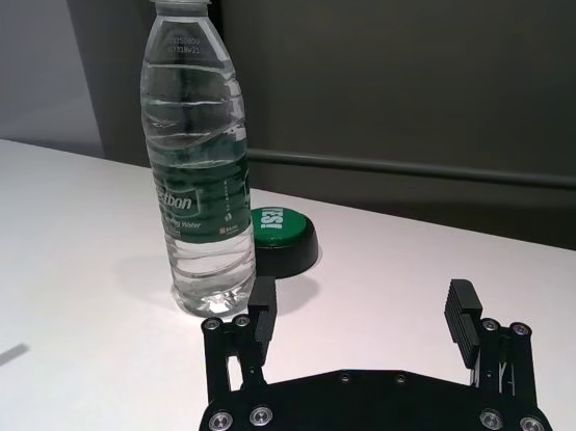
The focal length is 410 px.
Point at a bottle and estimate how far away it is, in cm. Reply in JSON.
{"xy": [192, 112], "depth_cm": 23.4}
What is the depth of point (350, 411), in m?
0.10
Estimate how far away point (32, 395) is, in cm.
24.4
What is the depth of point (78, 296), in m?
0.33
